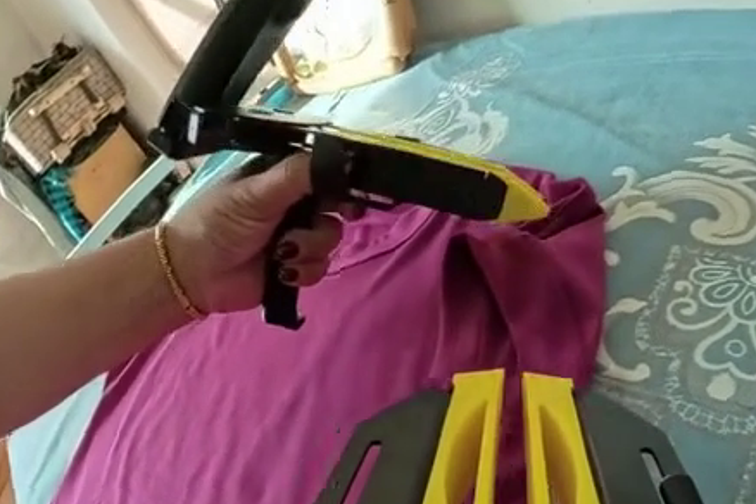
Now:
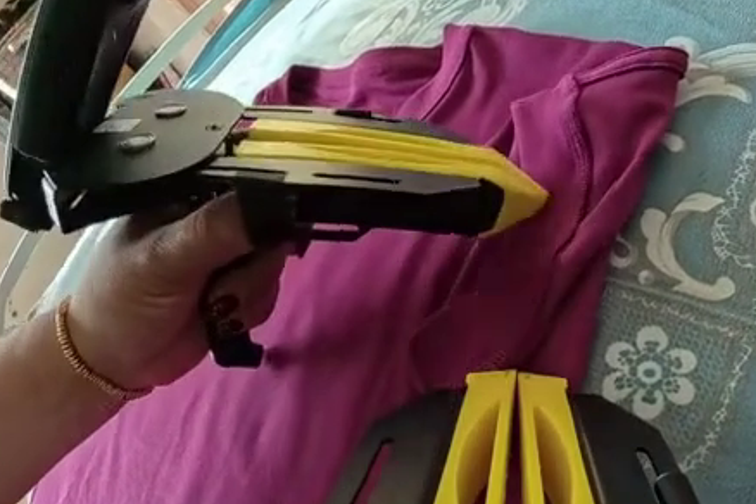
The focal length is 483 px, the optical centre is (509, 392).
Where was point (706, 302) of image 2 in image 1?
[628, 383]
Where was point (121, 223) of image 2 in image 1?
moved
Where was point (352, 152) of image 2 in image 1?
moved
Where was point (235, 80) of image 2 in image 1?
hidden
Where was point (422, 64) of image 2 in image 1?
hidden
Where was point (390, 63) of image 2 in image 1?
hidden
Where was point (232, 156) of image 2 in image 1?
moved
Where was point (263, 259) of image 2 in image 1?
moved
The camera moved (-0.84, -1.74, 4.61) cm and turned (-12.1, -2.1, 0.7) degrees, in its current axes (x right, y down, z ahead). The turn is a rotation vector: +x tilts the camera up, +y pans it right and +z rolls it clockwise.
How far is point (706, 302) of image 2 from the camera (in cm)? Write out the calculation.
In image 1: (628, 383)
Lens distortion: too large to triangulate
Estimated depth ≈ 15.8 cm
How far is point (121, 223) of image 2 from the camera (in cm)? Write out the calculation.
In image 1: it moved, so can't triangulate
Estimated depth ≈ 13.5 cm
